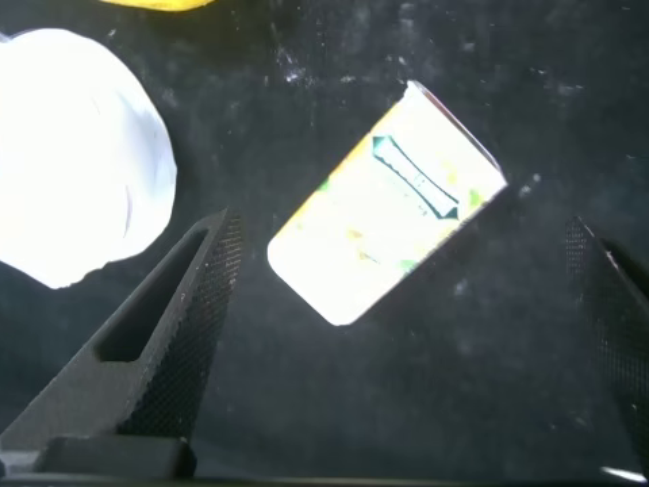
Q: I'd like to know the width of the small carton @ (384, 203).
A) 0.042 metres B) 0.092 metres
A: A)
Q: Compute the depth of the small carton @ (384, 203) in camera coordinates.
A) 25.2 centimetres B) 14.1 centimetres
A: B)
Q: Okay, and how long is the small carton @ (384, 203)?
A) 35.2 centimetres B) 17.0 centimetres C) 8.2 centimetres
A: C)
